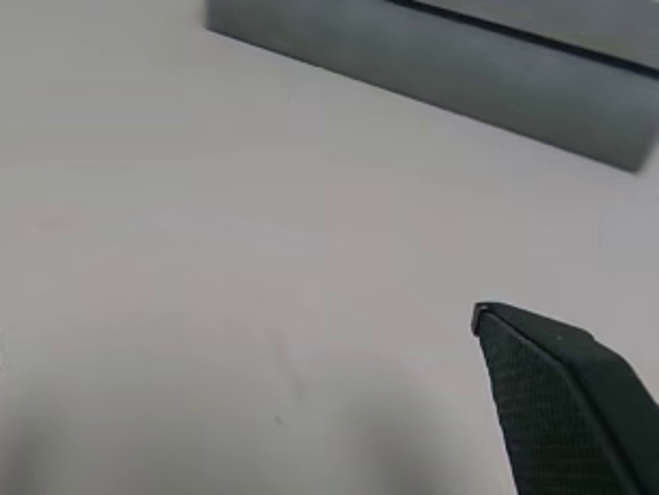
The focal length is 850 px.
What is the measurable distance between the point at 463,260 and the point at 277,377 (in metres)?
0.070

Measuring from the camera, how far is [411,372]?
214 mm

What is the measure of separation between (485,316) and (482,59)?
159 millimetres

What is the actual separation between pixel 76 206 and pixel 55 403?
2.76 inches

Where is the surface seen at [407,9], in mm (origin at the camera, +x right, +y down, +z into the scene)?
(23, -73, 277)

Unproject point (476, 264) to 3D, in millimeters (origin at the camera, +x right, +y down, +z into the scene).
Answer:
(40, 5, 246)

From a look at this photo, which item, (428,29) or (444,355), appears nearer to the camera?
(444,355)

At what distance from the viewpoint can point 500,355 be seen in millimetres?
125

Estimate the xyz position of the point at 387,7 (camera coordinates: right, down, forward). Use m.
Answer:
(0.017, -0.074, 0.278)

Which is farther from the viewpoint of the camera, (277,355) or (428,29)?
(428,29)

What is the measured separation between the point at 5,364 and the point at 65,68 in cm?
13.3

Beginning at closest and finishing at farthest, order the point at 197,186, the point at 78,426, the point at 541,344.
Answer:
the point at 541,344
the point at 78,426
the point at 197,186

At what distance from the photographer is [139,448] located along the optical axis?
7.23 inches

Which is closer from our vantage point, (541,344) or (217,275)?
(541,344)

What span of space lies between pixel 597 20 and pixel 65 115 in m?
0.164

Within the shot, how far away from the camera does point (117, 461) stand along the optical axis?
18.0cm

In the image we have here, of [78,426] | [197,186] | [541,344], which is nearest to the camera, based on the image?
[541,344]

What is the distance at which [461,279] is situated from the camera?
9.48 inches

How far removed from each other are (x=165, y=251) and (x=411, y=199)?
0.254ft

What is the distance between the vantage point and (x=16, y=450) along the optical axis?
177 mm

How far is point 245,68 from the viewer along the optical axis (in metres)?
0.304

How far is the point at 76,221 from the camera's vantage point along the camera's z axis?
0.234m

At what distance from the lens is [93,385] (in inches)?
7.63
